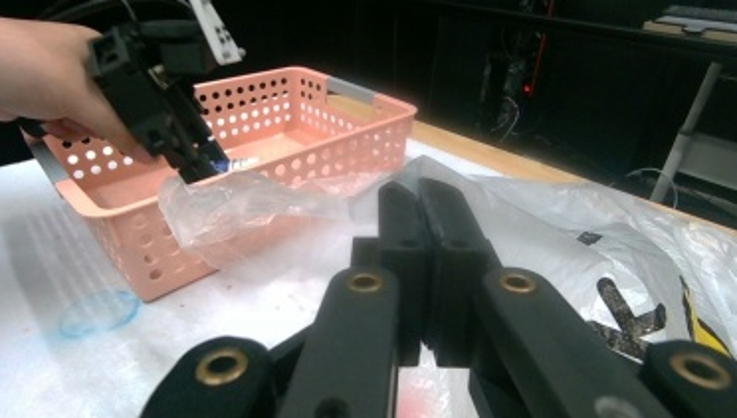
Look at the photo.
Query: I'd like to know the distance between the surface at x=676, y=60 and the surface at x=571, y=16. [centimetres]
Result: roughly 56.8 centimetres
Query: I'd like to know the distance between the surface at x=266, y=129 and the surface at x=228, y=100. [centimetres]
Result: roughly 6.2 centimetres
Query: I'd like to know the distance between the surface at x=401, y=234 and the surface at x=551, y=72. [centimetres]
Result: roughly 213.2 centimetres
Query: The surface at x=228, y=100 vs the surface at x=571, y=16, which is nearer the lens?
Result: the surface at x=228, y=100
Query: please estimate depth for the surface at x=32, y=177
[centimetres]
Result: roughly 46.0 centimetres
